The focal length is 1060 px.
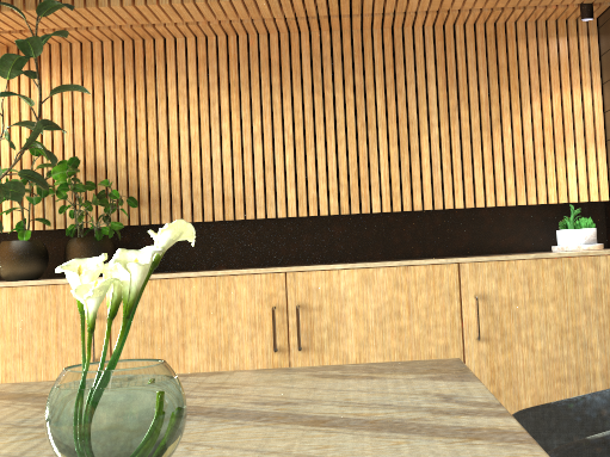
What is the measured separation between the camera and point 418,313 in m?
7.45

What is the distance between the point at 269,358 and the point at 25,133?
2596 mm

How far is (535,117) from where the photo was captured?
26.3 feet

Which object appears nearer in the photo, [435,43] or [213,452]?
[213,452]

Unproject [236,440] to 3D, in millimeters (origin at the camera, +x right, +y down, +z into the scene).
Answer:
(-166, 524, 2682)

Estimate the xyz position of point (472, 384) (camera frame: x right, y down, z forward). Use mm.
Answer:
(540, 504, 3423)

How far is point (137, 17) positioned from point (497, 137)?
111 inches

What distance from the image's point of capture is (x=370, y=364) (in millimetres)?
4185

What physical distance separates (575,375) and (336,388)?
4.27 meters

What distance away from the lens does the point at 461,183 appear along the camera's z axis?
8052 mm

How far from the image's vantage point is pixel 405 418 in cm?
286

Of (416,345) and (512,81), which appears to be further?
(512,81)

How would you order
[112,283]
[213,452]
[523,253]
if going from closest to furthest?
[112,283]
[213,452]
[523,253]

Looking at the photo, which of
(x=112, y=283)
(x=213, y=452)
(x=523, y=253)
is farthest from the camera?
(x=523, y=253)

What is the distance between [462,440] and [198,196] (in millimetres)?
5827

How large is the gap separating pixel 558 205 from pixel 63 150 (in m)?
3.86

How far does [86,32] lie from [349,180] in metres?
2.27

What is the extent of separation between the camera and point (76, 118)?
821cm

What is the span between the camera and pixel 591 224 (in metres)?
7.85

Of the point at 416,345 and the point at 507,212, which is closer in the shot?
the point at 416,345

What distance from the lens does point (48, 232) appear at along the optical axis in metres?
8.40

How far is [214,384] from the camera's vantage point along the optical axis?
3.85 m

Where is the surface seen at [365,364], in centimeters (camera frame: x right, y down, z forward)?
(24, 53, 419)
